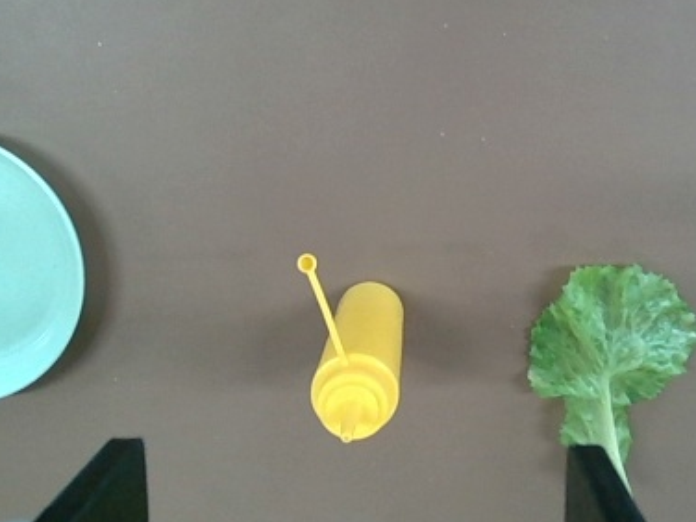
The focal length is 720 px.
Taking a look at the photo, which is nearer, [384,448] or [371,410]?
[371,410]

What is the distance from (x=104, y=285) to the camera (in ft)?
1.779

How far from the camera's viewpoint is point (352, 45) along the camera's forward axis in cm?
48.0

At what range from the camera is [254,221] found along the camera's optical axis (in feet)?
1.701

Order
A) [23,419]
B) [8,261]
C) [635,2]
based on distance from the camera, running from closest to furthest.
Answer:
[635,2]
[8,261]
[23,419]

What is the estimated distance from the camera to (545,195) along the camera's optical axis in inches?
19.41

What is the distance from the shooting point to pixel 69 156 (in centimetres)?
52.0

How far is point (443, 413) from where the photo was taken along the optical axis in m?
0.542

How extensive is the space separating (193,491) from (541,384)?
27.9 centimetres

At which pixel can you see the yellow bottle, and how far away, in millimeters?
(358, 361), 384 millimeters

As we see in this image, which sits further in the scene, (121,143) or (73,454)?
(73,454)

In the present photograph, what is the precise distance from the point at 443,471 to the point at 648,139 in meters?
0.288

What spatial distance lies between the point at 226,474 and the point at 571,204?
33.0 centimetres

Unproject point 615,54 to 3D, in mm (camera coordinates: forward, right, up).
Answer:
(464, 182, 140)

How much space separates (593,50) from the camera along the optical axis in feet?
1.524

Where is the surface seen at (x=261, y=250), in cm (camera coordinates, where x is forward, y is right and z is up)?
(52.3, -6.1, 0.8)

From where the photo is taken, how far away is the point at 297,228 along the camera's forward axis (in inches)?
20.33

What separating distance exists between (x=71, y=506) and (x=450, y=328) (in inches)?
16.28
